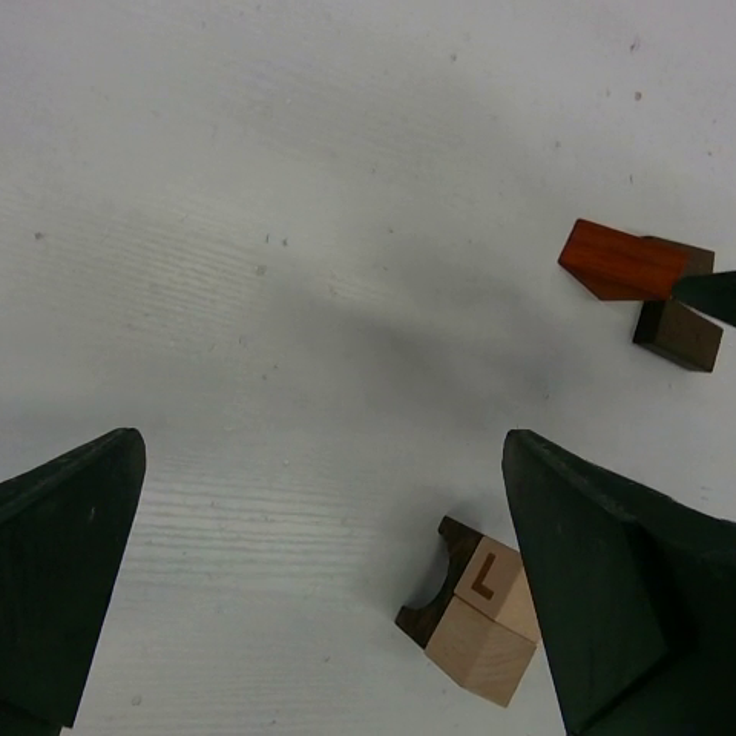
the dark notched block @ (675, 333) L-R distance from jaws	0.202 m right.
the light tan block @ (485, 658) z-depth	0.250 m.
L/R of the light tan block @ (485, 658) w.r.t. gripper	Right.
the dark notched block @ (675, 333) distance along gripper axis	0.170 m.
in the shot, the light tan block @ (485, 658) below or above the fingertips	Below.
